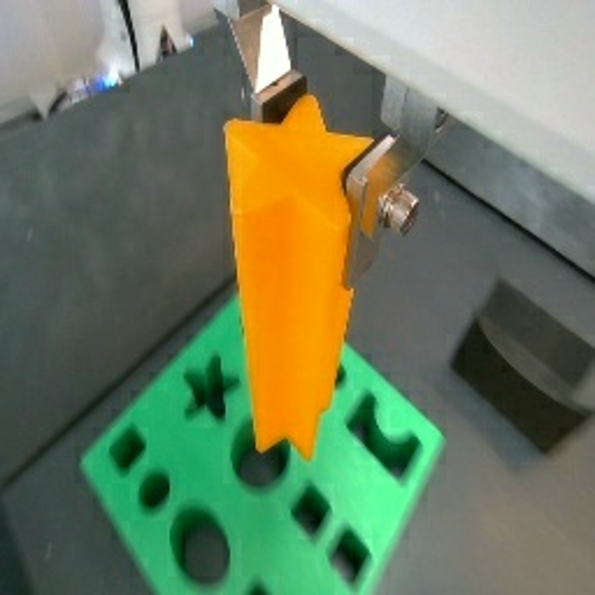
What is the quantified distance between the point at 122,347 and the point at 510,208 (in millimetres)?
561

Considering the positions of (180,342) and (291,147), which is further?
(180,342)

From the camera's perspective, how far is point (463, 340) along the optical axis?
410 mm

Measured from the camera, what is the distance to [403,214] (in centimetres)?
11.1

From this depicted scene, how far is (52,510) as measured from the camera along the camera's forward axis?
1.136 feet

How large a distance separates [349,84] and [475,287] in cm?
32.0

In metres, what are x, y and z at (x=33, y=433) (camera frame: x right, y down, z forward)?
(-0.258, 0.100, 0.361)

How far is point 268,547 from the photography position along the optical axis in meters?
0.292

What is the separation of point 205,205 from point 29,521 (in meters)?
0.306

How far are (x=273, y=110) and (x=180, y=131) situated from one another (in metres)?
0.318

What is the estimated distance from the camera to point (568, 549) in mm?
344

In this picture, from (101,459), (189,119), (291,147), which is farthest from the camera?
(189,119)

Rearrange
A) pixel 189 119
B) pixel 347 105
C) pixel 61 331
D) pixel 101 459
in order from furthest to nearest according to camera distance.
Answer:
pixel 347 105, pixel 189 119, pixel 61 331, pixel 101 459

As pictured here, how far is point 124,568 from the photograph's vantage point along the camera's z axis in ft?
1.067

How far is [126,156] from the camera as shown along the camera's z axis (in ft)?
1.267

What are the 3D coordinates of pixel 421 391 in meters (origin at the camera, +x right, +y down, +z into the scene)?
(0.151, 0.079, 0.419)

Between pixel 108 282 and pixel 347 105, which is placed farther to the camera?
pixel 347 105

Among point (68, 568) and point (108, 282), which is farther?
point (108, 282)

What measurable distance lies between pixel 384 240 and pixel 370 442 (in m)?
0.243

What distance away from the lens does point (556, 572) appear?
1.096 feet

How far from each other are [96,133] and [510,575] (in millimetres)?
511

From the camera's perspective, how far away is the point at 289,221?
0.422 ft

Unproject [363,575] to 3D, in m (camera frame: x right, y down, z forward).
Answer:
(0.058, 0.164, 0.286)
